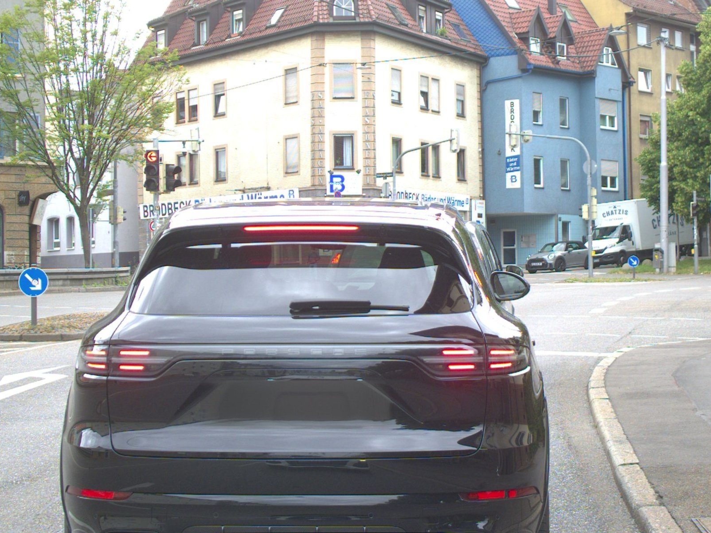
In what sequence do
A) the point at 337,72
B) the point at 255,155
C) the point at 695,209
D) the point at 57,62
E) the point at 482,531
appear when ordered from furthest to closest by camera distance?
1. the point at 255,155
2. the point at 337,72
3. the point at 695,209
4. the point at 57,62
5. the point at 482,531

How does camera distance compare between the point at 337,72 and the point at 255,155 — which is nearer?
the point at 337,72

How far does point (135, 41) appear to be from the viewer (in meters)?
48.9

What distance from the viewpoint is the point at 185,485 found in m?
5.56

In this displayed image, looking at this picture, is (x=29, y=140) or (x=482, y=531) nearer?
(x=482, y=531)

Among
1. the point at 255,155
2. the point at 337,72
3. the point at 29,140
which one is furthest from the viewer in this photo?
the point at 255,155

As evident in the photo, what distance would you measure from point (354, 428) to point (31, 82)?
53.7 meters

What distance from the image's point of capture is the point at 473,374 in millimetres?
5653

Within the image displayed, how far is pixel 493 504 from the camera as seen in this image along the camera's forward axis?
559 cm

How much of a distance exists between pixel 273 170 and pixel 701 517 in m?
65.0

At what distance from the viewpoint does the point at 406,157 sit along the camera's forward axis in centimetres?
7117

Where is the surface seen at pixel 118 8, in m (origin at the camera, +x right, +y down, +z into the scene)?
(-8.25, -8.93, 52.90)

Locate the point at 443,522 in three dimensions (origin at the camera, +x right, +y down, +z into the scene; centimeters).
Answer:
(32, 93, 555)

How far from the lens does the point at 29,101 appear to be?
2099 inches

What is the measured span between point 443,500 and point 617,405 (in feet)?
23.0

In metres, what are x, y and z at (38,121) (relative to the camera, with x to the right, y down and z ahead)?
(-11.98, -5.43, 57.41)

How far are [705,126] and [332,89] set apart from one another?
16536 millimetres

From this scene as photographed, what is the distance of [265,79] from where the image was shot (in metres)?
72.8

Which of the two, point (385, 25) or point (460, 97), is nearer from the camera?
point (385, 25)

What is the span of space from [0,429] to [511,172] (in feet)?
223

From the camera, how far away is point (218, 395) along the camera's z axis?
5547 millimetres

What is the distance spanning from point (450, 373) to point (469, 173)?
233ft

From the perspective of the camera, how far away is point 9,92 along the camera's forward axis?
56779 mm
